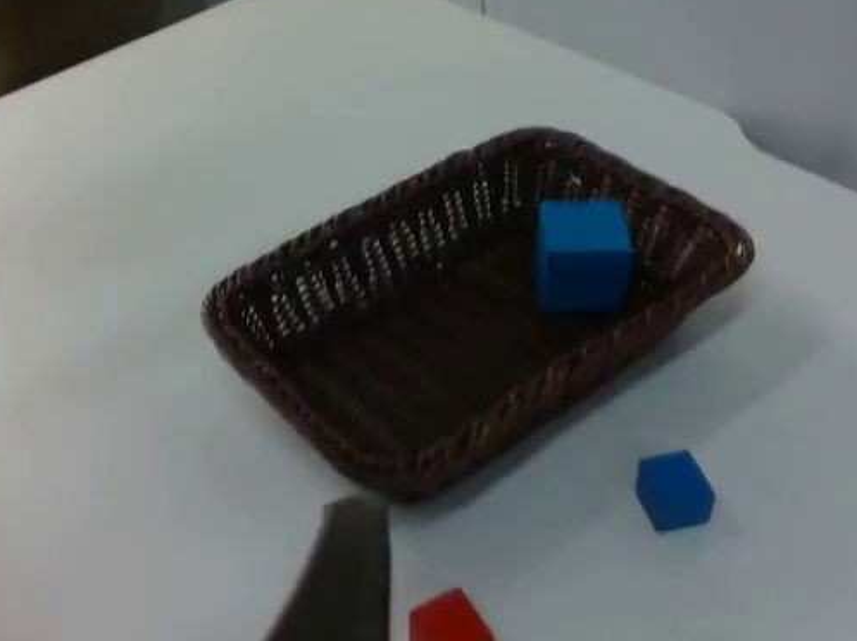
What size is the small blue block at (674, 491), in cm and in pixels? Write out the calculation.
Real size ≈ 3.8 cm
Edge pixels: (665, 453), (683, 527)
Apparent size = √((683 - 665)² + (527 - 453)²) = 76 px
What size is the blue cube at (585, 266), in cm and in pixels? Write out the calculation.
Real size ≈ 6.7 cm
Edge pixels: (585, 202), (585, 311)
Apparent size = 311 - 202 = 109 px
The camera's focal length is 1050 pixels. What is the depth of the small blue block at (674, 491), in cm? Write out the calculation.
Distance from the camera = focal length × real size / apparent size = 1050 × 3.8 / 76 = 52.5 cm
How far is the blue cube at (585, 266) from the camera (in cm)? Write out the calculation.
Distance from the camera = focal length × real size / apparent size = 1050 × 6.7 / 109 = 64.5 cm
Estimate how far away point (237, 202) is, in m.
0.798
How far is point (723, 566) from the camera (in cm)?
53.2
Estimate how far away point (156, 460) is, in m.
0.611
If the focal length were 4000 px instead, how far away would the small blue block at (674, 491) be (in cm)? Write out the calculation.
Distance from the camera = focal length × real size / apparent size = 4000 × 3.8 / 76 = 200.0 cm
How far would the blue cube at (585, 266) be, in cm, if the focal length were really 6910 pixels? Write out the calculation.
Distance from the camera = focal length × real size / apparent size = 6910 × 6.7 / 109 = 424.7 cm
